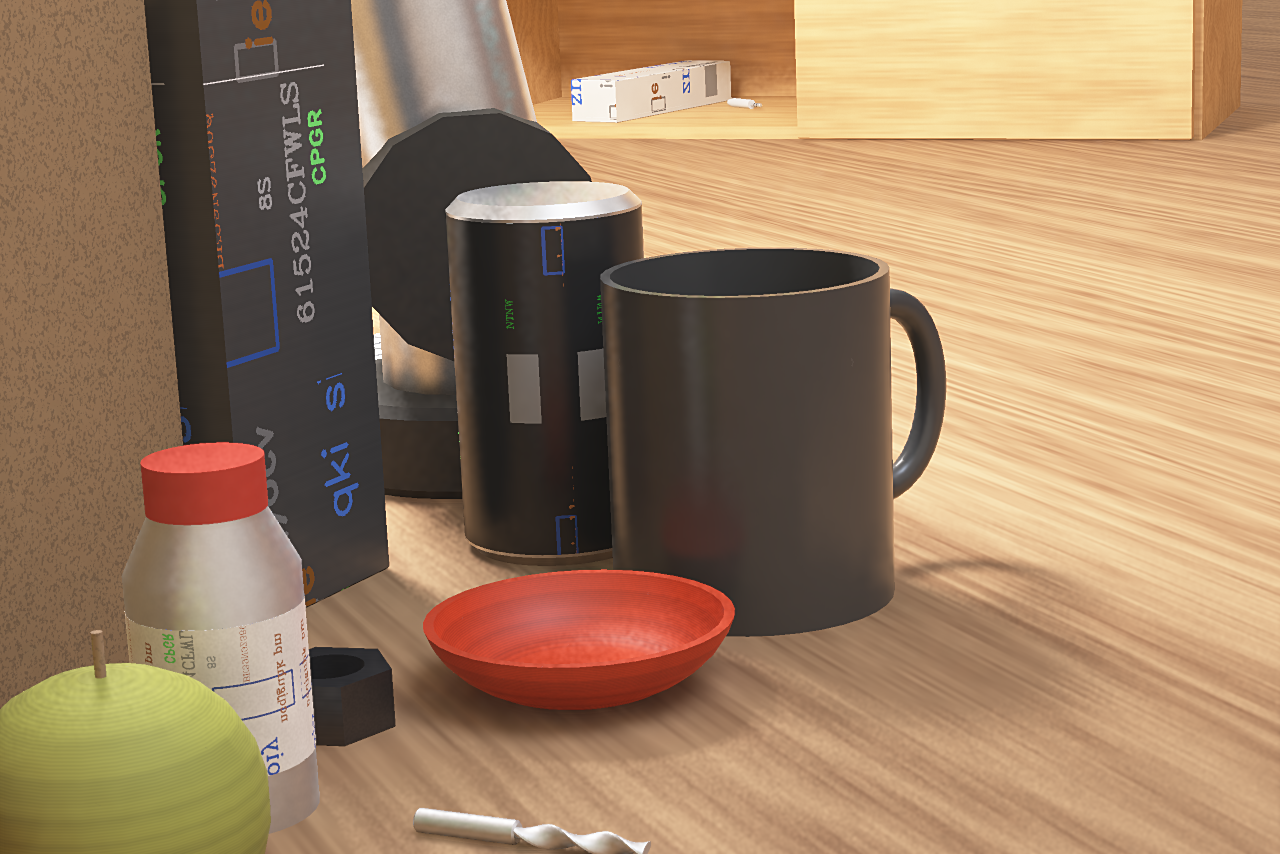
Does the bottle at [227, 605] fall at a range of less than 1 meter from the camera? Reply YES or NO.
YES.

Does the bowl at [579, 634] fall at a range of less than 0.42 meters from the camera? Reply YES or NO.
NO.

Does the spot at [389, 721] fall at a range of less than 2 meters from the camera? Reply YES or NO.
YES.

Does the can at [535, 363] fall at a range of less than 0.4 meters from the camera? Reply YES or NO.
NO.

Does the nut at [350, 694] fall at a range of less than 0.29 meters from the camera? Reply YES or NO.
NO.

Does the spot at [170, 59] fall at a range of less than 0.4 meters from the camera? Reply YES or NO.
NO.

